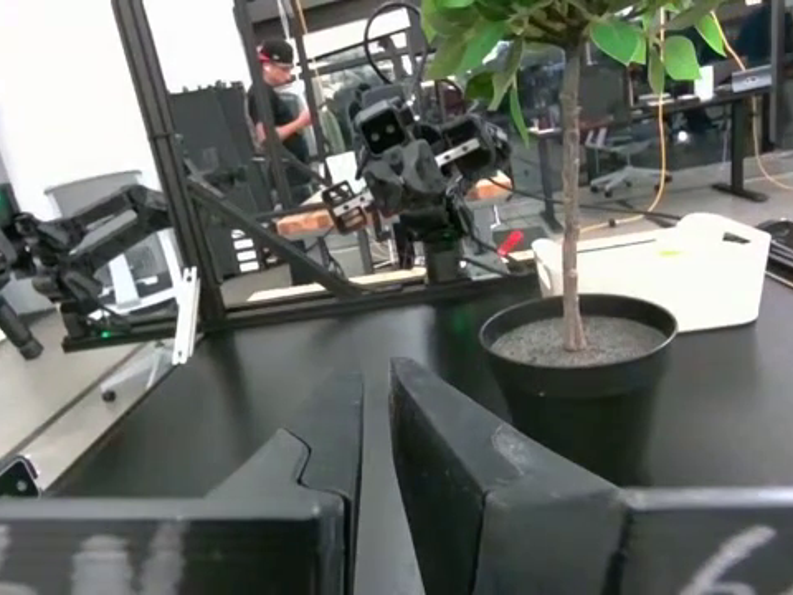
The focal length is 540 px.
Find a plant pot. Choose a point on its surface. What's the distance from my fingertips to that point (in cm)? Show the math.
Where the fingertips would meet: at (383, 387), depth ≈ 10.9 cm
Plant pot: at (579, 407), depth ≈ 31.7 cm
Ahead = object depth − fingertip depth = 31.7 − 10.9 = 20.8 cm
Right of the fingertips ≈ 13.6 cm
Down from the fingertips ≈ 4.7 cm
Distance = √(ahead² + right² + down²) = √(20.8² + 13.6² + 4.7²) = 25.3 cm
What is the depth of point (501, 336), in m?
0.394
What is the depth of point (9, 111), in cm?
400.0
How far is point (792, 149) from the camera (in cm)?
420.0
